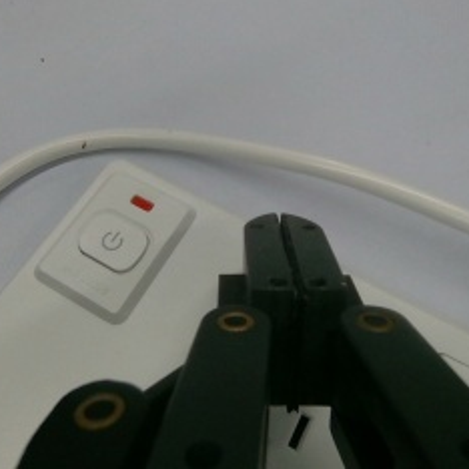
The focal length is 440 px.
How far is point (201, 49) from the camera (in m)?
0.189
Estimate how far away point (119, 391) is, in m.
0.060
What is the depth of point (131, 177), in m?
0.129
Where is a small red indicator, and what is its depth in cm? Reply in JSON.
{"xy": [145, 203], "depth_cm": 12.5}
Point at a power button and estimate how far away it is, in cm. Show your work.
Position in the image: (111, 241)
Edges: (86, 225), (141, 258)
Size in the image = √((141 − 86)² + (258 − 225)²) = 64 px
Actual size ≈ 1.8 cm
Distance = focal length × actual size / size in the image = 440 × 1.8 / 64 = 12.4 cm
